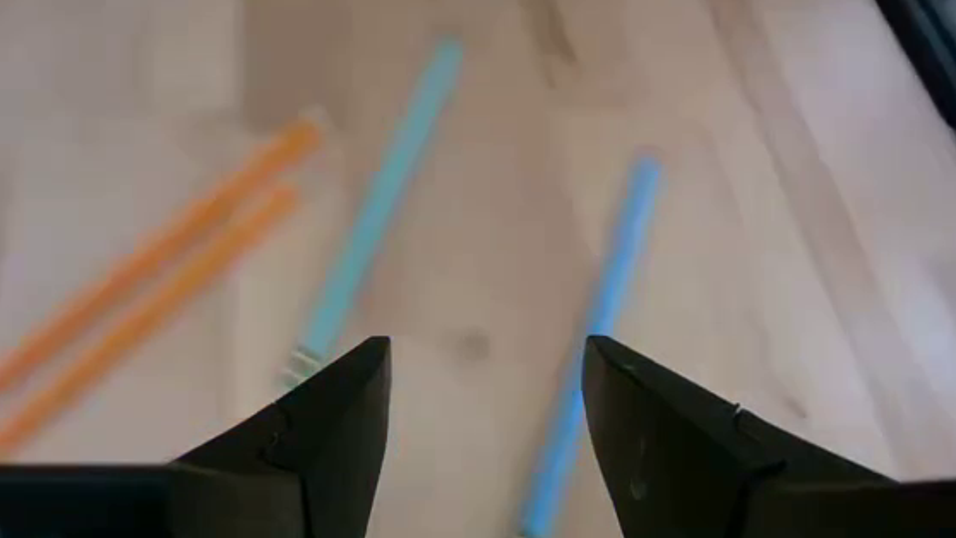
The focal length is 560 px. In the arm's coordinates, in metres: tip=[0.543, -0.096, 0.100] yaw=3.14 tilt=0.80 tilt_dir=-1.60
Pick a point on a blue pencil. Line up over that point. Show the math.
Blue pencil: at (555, 465)
Going straight down, the gripper lands at: (462, 437)
Gap right in the image ≈ 0.032 m
Gap up in the image ≈ -0.009 m
Image right, in the arm's axes = (cos(yaw), sin(yaw)) = (cos(3.14), sin(3.14)) = (-1.000, 0.002)
Image up, in the arm's axes = (-sin(yaw), cos(yaw)) = (-0.002, -1.000)
Move = gap right × image right + gap up × image up = 0.032 × (-1.000, 0.002) + (-0.009) × (-0.002, -1.000) = (-0.032, 0.009) m
New position = tip + move = (0.543, -0.096) + (-0.032, 0.009) = (0.511, -0.087) m
Distance to move = √((-0.032)² + 0.009²) = 0.033 m
Lined up already (within 0.02 m)? 0.033 ≥ 0.02, so no
